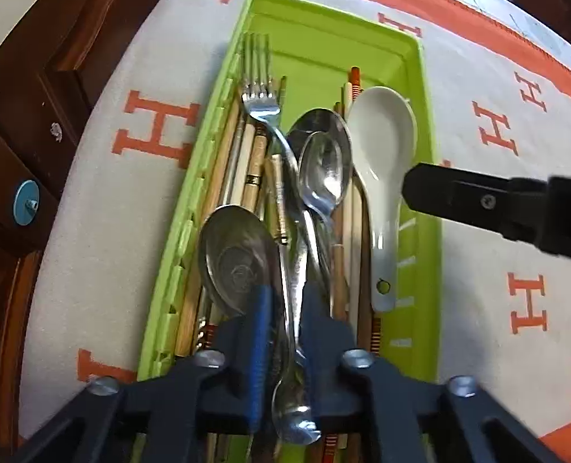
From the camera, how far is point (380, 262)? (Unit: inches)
Looks like 6.9in.
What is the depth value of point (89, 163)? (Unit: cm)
That's 16.5cm.
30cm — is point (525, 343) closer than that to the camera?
yep
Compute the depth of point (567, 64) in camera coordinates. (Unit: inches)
Approximately 14.7in.
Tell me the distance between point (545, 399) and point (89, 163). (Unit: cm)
34.5cm
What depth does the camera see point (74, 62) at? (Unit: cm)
23.6cm from the camera.
